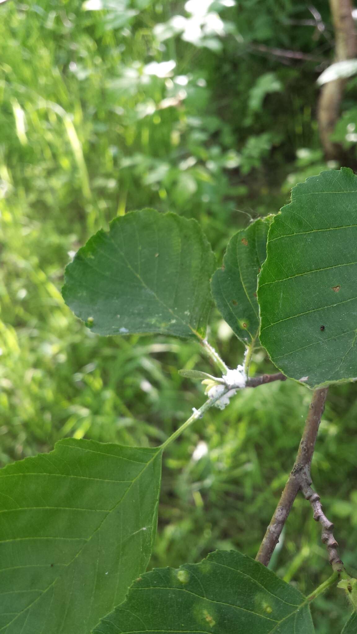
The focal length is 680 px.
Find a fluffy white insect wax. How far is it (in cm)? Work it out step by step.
Position in the image: (231, 382)
Edges: (214, 406), (243, 368)
Apparent size = √((243 − 214)² + (406 − 368)²) = 48 px
True size ≈ 1.9 cm
Distance = focal length × true size / apparent size = 680 × 1.9 / 48 = 26.9 cm
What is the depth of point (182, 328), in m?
0.299
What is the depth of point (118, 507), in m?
0.255
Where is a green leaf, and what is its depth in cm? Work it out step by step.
Position in the image: (143, 276)
Edges: (62, 290), (213, 266)
Apparent size = √((213 − 62)² + (290 − 266)²) = 153 px
True size ≈ 6.8 cm
Distance = focal length × true size / apparent size = 680 × 6.8 / 153 = 30.2 cm
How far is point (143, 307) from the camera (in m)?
0.304
